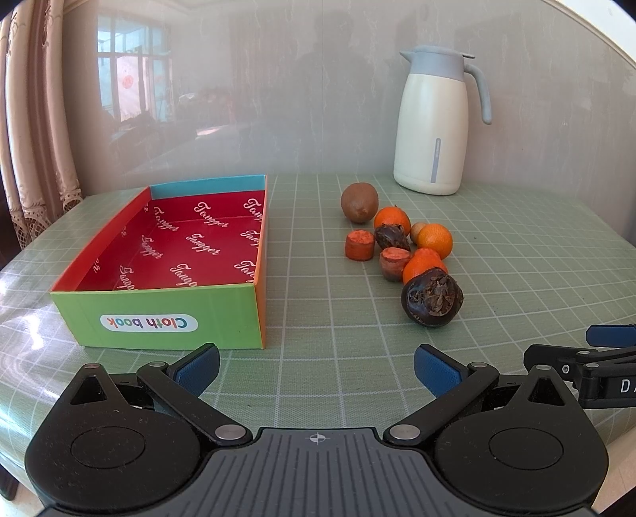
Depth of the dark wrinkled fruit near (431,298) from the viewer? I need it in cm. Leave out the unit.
20.1

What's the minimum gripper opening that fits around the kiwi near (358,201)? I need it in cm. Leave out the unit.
4.5

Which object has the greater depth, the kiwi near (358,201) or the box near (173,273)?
kiwi

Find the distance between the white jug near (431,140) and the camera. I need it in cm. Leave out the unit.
41.1

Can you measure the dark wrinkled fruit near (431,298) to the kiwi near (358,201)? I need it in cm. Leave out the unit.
17.6

